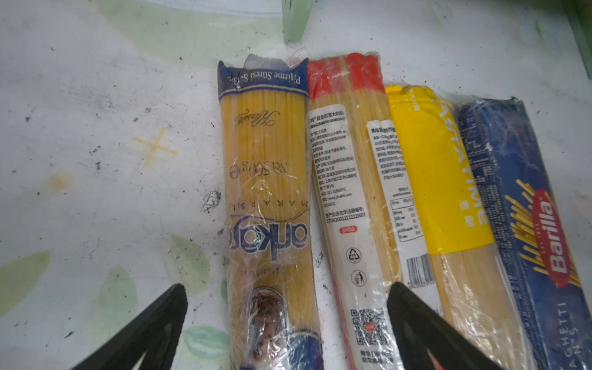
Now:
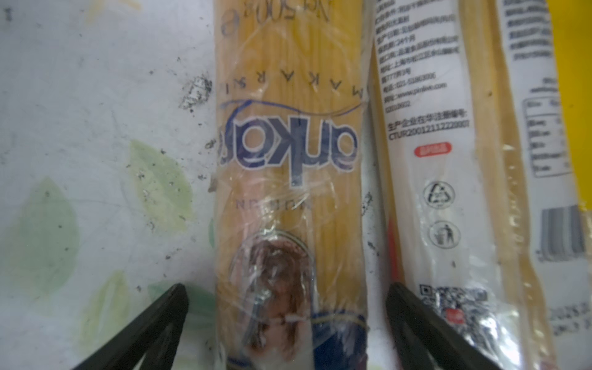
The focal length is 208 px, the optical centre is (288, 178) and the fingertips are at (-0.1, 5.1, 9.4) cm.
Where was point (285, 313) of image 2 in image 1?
[271, 334]
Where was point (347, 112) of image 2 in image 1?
[300, 215]
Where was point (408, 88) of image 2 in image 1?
[333, 195]
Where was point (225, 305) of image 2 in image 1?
[236, 335]
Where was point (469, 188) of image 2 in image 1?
[368, 250]
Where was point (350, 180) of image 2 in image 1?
[303, 253]
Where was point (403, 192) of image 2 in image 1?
[336, 254]
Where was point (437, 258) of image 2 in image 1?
[357, 292]
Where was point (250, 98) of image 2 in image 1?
[247, 215]
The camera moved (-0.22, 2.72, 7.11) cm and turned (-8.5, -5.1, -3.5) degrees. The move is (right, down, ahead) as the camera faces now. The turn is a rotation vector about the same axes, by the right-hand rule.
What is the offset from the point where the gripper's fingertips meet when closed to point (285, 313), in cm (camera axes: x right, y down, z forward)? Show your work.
Same point in image 1: (271, 334)
Lens distortion: small, but non-square pixels can throw off triangulation
Depth ≈ 7.1 cm
Right of the camera ≈ -0.1 cm
Down from the camera ≈ 4.3 cm
Offset = (right, down, depth) - fingertips = (-0.1, 4.3, 7.1) - (-0.1, 5.1, 9.4) = (0.0, -0.8, -2.3) cm
Between the fingers? maybe
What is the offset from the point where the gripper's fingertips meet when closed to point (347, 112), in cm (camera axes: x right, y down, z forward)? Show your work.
Same point in image 1: (300, 215)
Lens distortion: small, but non-square pixels can throw off triangulation
Depth ≈ 8.0 cm
Right of the camera = (x - centre x) · depth / focal length = (347 - 288) · 8.0 / 208 = 2.3 cm
Down from the camera = (y - centre y) · depth / focal length = (112 - 178) · 8.0 / 208 = -2.5 cm
Offset = (right, down, depth) - fingertips = (2.3, -2.5, 8.0) - (-0.1, 5.1, 9.4) = (2.4, -7.6, -1.4) cm
Between the fingers? no
